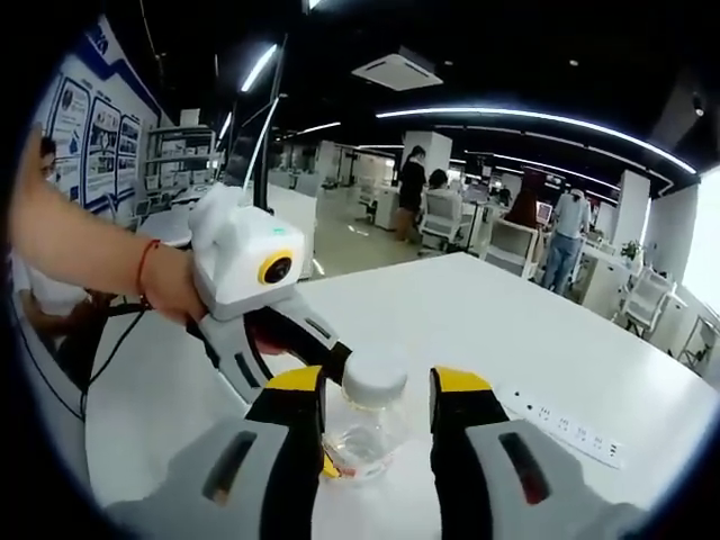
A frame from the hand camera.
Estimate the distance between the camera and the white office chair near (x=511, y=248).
178.4 centimetres.
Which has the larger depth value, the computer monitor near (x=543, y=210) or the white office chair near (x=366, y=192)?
The white office chair.
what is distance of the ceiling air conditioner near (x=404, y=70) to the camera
232.4 centimetres.
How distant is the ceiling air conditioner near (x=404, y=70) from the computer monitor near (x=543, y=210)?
259.4 centimetres.
